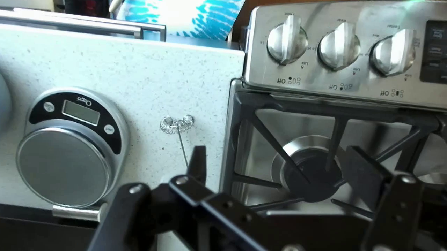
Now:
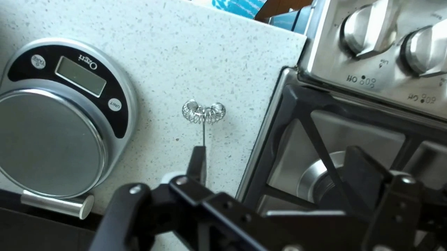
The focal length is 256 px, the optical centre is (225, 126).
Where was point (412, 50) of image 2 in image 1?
[322, 51]
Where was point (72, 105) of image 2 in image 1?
[78, 135]
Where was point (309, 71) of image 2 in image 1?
[247, 80]
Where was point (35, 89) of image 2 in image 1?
[49, 127]
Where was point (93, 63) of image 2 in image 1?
[88, 101]
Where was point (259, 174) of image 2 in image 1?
[228, 166]
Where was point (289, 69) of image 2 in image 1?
[235, 81]
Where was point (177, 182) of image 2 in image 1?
on the gripper
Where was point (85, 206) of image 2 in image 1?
[101, 212]
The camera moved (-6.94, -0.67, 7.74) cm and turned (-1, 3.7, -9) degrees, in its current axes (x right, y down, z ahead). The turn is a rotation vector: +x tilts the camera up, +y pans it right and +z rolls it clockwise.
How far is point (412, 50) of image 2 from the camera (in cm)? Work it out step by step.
Same point in image 1: (322, 51)
Lens distortion: small
Without the rotation = (322, 51) rotated by (1, -3.7, 9) degrees = (315, 63)
Shift in x = 315 - 412 = -97 px
Pixels from centre = 315 - 225 = 90 px
Depth = (focal length * move right - pixels from centre * move ahead) / shift = (256 * (-6.94) - 90 * 7.74) / (-97) = (-1776.64 - 696.6) / (-97) = -2473.24 / (-97) = 25.5 cm
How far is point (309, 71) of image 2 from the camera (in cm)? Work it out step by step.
Same point in image 1: (247, 80)
Lens distortion: small
Without the rotation = (247, 80) rotated by (1, -3.7, 9) degrees = (238, 78)
Shift in x = 238 - 309 = -71 px
Pixels from centre = 238 - 225 = 13 px
Depth = (focal length * move right - pixels from centre * move ahead) / shift = (256 * (-6.94) - 13 * 7.74) / (-71) = (-1776.64 - 100.62) / (-71) = -1877.26 / (-71) = 26.4 cm
